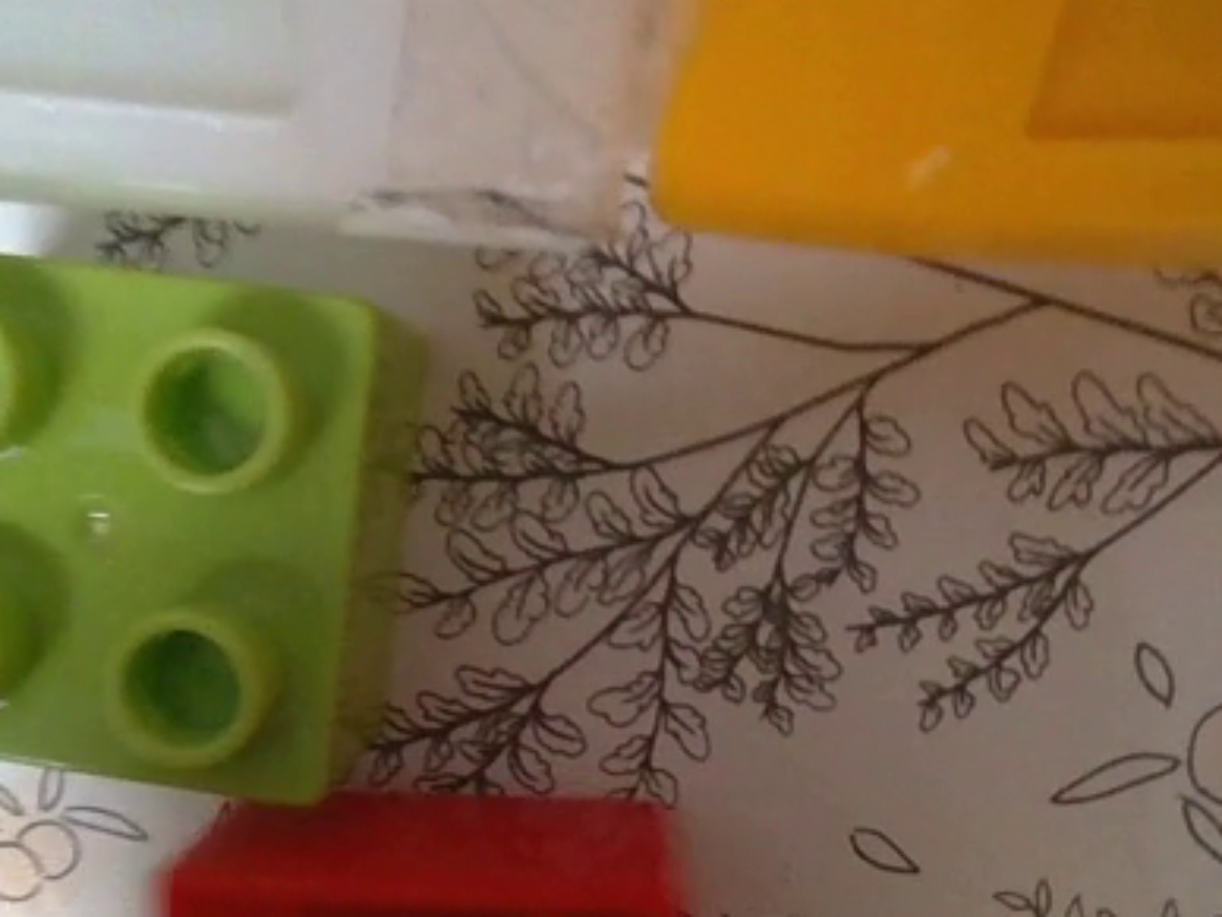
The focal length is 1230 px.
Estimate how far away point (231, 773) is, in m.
0.076
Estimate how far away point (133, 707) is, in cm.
7.3
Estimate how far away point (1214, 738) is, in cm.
9.1
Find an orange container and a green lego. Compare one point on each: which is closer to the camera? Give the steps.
Orange container: at (1094, 42), depth ~ 4.9 cm
Green lego: at (118, 530), depth ~ 7.4 cm
Compare the depths: 4.9 < 7.4
Closer: orange container
